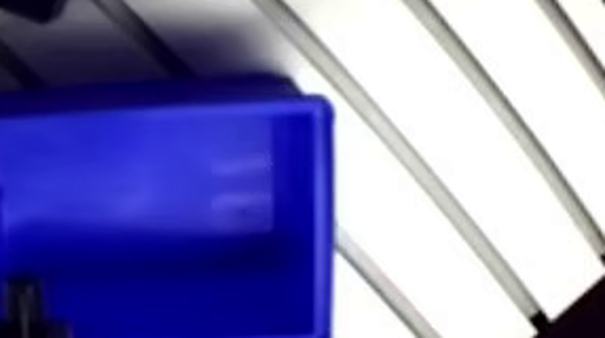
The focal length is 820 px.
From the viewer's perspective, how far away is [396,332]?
0.399 m

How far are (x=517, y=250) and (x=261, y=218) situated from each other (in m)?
0.129

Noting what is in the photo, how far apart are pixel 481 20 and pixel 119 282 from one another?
0.205m

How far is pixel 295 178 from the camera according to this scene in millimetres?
350

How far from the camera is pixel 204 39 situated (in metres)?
0.351

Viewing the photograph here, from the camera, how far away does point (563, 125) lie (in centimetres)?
38.1

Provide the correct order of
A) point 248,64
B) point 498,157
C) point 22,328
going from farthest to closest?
point 498,157, point 248,64, point 22,328

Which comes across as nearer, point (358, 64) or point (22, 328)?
point (22, 328)

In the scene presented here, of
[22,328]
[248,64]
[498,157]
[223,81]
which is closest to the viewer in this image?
[22,328]

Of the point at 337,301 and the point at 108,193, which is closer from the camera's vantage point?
the point at 108,193

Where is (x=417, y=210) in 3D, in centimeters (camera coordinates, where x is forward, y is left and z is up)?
(38.4, -5.5, -1.9)

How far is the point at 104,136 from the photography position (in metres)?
0.354

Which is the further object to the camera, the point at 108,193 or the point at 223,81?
the point at 108,193

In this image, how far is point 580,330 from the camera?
1.387m

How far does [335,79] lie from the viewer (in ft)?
1.212

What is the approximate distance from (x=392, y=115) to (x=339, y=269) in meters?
0.078

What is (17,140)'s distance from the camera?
1.145ft

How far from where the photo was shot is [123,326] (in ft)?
1.052

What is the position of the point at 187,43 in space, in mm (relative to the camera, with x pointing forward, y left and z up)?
(350, 49, 55)

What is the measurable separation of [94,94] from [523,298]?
0.791 ft

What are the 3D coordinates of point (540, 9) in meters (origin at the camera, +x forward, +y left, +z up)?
(0.366, -0.113, 0.076)

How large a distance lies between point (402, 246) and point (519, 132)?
3.16 inches

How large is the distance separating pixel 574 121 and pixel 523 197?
0.149 ft
